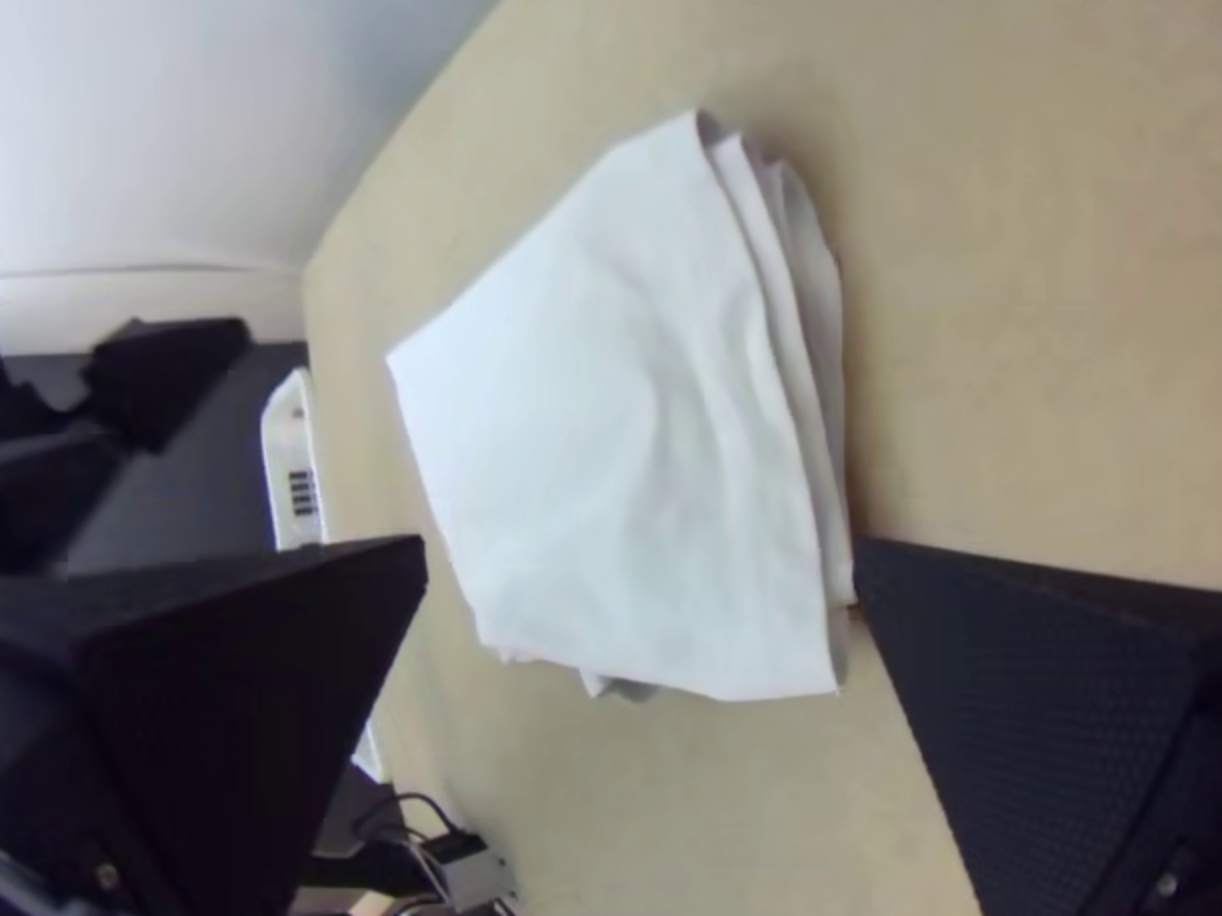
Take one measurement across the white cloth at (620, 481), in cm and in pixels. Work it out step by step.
Physical size ≈ 21.6 cm
Edges: (607, 154), (629, 678)
Size in the image = √((629 - 607)² + (678 - 154)²) = 524 px
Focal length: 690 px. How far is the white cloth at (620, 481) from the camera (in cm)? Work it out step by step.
Depth = focal length · physical size / size in the image = 690 · 21.6 / 524 = 28.4 cm
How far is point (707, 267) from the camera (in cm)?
24.1
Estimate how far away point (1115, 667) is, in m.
0.05
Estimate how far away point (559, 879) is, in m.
0.44
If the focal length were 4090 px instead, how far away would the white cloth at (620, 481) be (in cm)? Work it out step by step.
Depth = focal length · physical size / size in the image = 4090 · 21.6 / 524 = 168.6 cm
